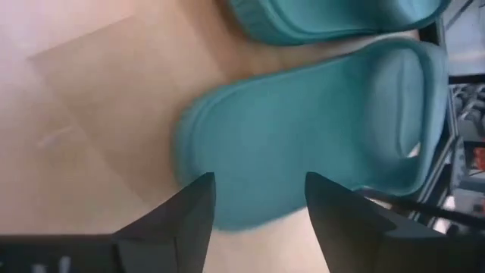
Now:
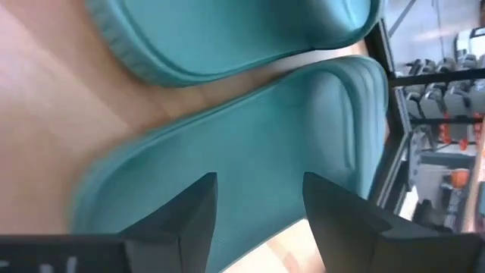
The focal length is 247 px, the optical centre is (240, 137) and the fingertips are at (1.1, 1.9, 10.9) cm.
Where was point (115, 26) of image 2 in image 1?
out of view
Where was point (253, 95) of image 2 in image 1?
[328, 62]
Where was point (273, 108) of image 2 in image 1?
[340, 78]
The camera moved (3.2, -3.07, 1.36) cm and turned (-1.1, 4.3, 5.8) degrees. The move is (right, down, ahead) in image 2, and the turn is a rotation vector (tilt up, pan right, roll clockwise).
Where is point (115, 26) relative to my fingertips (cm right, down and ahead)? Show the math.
Same point in image 1: out of view, so can't triangulate
Estimated depth ≈ 9.5 cm
Right of the camera = (x − centre x) × depth / focal length = (115 − 240) × 9.5 / 247 = -4.8 cm
Down from the camera = (y − centre y) × depth / focal length = (26 − 137) × 9.5 / 247 = -4.3 cm
From the fingertips = (right, down, depth) − fingertips = (-4.8, -4.3, 9.5) − (1.1, 1.9, 10.9) = (-5.9, -6.2, -1.4) cm
Between the fingers? no
